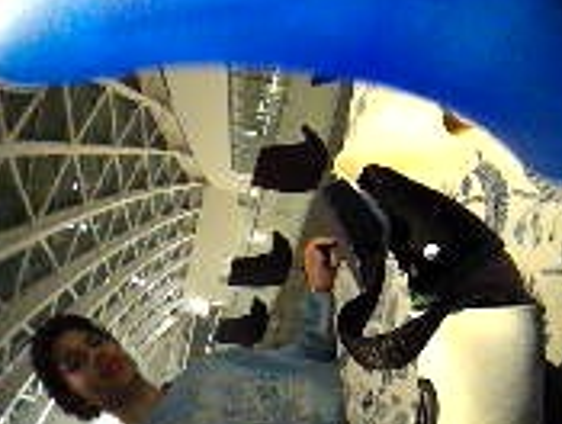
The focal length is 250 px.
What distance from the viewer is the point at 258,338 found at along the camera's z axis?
3.920 m

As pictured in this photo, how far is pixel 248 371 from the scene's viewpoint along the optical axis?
552mm

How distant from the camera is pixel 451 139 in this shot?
0.786 ft

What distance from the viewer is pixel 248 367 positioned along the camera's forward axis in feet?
1.842

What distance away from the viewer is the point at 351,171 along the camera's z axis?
1.260 ft

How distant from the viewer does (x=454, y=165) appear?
23.7 centimetres
